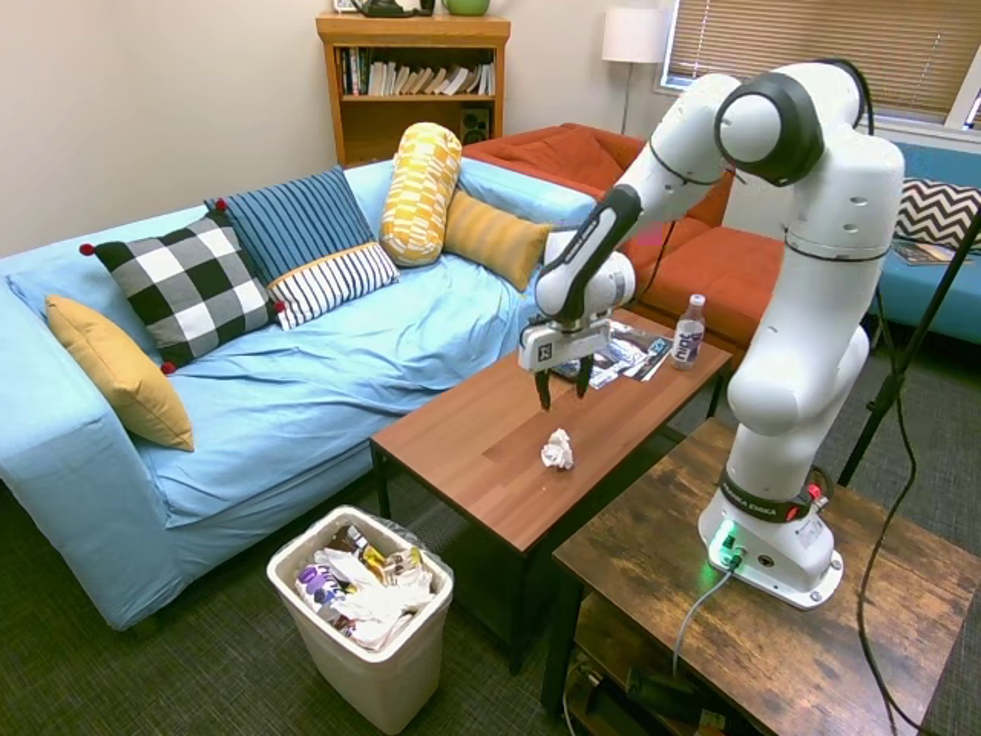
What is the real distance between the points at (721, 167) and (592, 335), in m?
0.439
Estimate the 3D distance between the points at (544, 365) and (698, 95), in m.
0.529
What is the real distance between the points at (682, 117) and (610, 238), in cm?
17.8
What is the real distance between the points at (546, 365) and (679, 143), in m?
0.476
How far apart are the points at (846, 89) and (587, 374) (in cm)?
65.8
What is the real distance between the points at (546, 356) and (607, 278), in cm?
20.8
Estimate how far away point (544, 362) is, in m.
1.124
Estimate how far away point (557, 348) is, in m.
1.129
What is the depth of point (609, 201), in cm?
84.5
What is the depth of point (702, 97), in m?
0.735
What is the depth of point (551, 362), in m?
1.132
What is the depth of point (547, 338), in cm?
110.6
